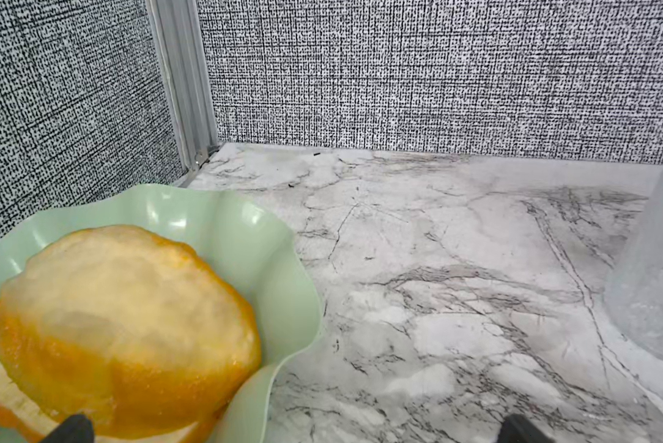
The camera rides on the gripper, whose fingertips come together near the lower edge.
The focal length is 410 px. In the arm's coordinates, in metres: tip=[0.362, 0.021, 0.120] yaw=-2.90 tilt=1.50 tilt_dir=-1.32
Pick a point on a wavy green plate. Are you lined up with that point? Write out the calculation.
Wavy green plate: at (259, 234)
Where the gripper would land if it went straight down: below the picture
Gap right in the picture ≈ -0.022 m
Gap up in the picture ≈ 0.162 m
Picture right, in the arm's axes = (cos(yaw), sin(yaw)) = (cos(-2.90), sin(-2.90)) = (-0.971, -0.239)
Picture up, in the arm's axes = (-sin(yaw), cos(yaw)) = (0.239, -0.971)
Move = gap right · picture right + gap up · picture up = -0.022 · (-0.971, -0.239) + 0.162 · (0.239, -0.971) = (0.060, -0.152) m
New position = tip + move = (0.362, 0.021) + (0.060, -0.152) = (0.422, -0.131) m
Distance to move = √(0.060² + (-0.152)²) = 0.163 m
Lined up (within 0.02 m)? 0.163 ≥ 0.02, so no
